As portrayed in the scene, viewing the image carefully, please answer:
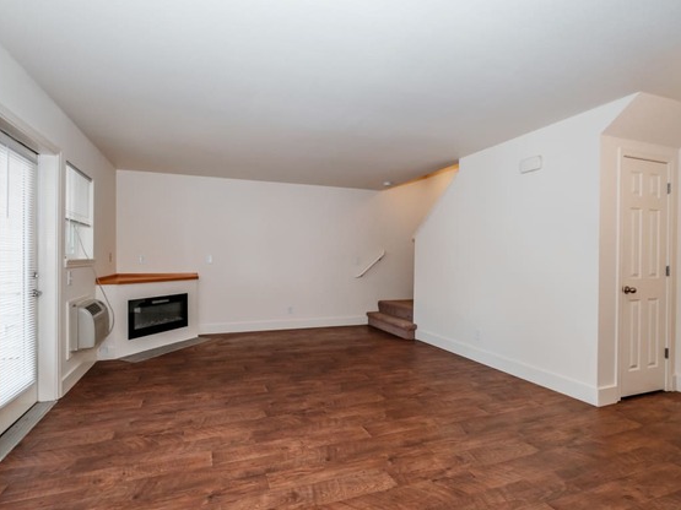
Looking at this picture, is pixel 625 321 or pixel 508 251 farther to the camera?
pixel 508 251

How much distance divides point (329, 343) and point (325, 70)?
3.72 metres

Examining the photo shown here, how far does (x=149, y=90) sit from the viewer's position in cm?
274

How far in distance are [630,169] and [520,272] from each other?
127 cm

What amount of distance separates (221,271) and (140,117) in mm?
3031

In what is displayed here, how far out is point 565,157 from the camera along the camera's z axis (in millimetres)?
3400

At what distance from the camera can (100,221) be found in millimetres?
4442

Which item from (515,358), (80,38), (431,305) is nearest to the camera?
(80,38)

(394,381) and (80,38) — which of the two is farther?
(394,381)

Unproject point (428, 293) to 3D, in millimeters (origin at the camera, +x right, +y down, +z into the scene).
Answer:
(1241, 545, 5304)

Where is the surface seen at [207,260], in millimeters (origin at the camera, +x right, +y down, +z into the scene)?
(-2081, 87, 5862)

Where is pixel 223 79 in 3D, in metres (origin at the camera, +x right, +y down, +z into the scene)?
(-0.80, -1.21, 2.56)

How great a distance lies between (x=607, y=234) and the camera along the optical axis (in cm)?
316

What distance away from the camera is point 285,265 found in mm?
6274

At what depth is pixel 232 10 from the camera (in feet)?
6.04

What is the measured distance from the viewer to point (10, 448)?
232 centimetres

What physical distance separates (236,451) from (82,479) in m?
0.81

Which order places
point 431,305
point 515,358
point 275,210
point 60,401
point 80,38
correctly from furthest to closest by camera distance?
point 275,210 → point 431,305 → point 515,358 → point 60,401 → point 80,38

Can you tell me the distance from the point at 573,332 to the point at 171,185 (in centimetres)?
546

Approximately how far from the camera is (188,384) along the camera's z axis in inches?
140

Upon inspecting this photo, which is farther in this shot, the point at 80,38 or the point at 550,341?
the point at 550,341

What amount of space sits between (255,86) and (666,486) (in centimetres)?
347

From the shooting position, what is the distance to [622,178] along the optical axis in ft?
10.6
